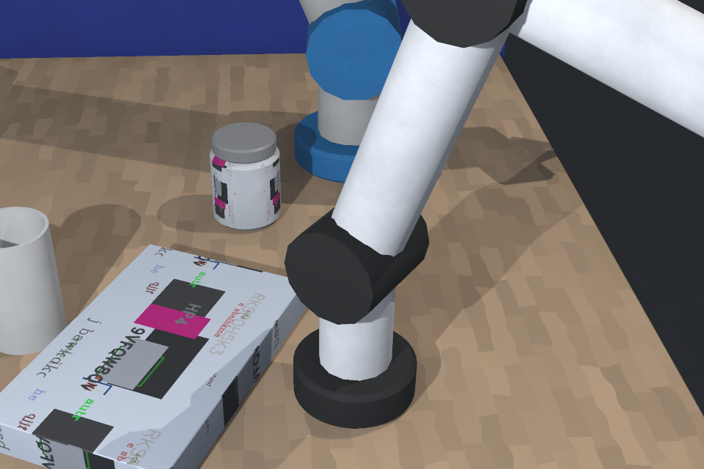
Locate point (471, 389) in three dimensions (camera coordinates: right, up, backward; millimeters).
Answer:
(99, -128, -801)

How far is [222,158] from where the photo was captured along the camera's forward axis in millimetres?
953

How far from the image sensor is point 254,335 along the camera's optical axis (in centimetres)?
80.2

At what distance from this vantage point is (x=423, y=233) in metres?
0.728

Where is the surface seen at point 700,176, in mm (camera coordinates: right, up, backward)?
(1072, 177, -2978)

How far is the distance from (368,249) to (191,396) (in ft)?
0.609

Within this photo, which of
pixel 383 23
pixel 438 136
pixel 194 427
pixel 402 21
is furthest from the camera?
pixel 402 21

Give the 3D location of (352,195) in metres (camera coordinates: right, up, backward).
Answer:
(0.000, 0.027, -0.665)

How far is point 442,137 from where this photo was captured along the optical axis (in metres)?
0.616

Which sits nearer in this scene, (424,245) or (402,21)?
(424,245)

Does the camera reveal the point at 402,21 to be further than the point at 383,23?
Yes

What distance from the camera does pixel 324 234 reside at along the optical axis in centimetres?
67.6

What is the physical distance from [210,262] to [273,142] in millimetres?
147

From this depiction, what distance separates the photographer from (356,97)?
1034mm

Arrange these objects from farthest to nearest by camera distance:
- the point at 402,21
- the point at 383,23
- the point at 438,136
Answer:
the point at 402,21 > the point at 383,23 > the point at 438,136

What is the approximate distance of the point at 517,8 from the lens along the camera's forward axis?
52.4 centimetres

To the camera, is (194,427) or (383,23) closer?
(194,427)

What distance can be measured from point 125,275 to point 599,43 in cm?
50.1

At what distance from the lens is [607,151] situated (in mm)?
3107

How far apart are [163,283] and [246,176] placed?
15.1 centimetres

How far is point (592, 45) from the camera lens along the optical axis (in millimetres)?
531

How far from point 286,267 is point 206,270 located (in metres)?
0.185

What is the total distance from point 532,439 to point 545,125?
2.603m
